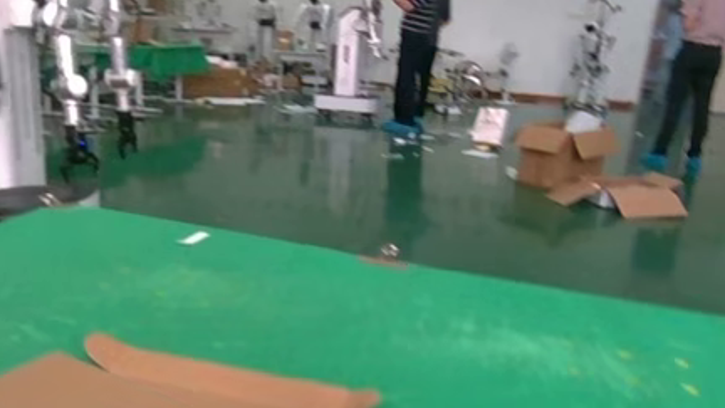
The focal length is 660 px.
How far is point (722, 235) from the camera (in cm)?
315.7
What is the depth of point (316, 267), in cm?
93.0
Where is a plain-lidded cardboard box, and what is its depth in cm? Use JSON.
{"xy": [558, 158], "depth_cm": 361.5}
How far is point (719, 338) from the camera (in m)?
0.751
